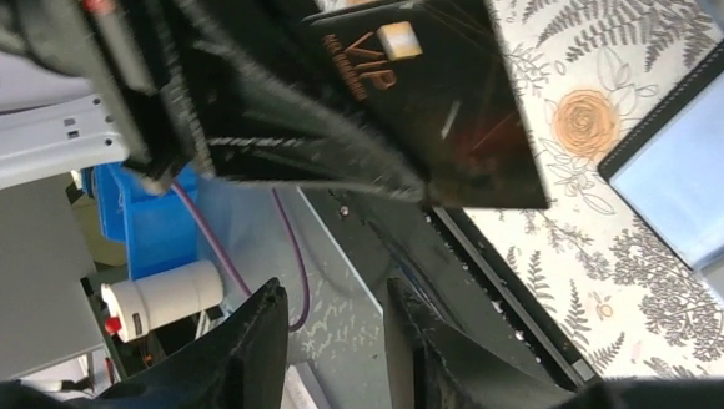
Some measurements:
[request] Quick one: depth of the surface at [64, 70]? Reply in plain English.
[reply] The estimated depth of the surface at [64, 70] from the camera is 177 mm.
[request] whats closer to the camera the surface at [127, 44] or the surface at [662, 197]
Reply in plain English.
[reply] Out of the surface at [127, 44] and the surface at [662, 197], closest to the camera is the surface at [127, 44].
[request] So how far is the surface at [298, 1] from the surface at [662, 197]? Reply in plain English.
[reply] The segment joining the surface at [298, 1] and the surface at [662, 197] has a length of 223 mm.
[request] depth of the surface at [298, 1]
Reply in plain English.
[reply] The surface at [298, 1] lies at roughly 169 mm from the camera.
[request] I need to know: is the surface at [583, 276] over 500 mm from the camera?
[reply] nope
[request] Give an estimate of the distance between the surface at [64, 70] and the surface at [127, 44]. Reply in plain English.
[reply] The Euclidean distance from the surface at [64, 70] to the surface at [127, 44] measures 49 mm.
